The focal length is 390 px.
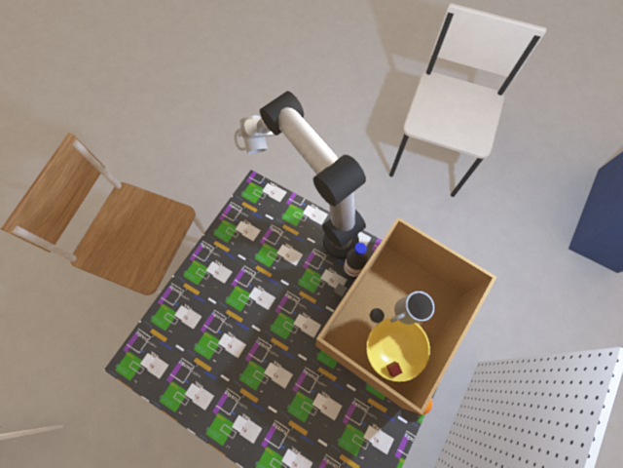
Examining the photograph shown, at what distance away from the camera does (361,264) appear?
3.626 feet

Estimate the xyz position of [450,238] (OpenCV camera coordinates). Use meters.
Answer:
(0.792, 0.025, 2.216)

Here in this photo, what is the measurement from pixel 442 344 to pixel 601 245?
1493mm

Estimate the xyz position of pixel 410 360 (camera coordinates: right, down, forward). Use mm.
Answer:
(276, 352, 1084)

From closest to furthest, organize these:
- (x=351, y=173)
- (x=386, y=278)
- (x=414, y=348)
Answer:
(x=351, y=173) → (x=414, y=348) → (x=386, y=278)

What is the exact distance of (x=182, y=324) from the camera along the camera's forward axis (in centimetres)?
119.6

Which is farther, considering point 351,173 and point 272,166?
point 272,166

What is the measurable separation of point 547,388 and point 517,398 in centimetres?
17.7

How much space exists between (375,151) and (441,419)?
5.018 feet

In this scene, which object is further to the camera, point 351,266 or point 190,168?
point 190,168

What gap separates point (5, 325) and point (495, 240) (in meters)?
2.714

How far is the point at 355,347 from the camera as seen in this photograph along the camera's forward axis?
1167 mm

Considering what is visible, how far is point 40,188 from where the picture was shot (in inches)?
55.55

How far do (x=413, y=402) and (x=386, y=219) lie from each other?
1.363m

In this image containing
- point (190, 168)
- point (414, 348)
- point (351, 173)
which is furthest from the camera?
point (190, 168)

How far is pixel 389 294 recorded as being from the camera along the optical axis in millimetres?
1222

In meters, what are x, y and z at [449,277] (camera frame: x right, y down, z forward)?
(0.419, 0.132, 1.180)

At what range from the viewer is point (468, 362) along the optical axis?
1.981 metres

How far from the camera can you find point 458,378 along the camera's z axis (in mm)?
1954

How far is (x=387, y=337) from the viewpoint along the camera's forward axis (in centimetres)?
110.7

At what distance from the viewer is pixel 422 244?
1.106 m

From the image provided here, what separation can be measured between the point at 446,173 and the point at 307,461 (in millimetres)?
1836
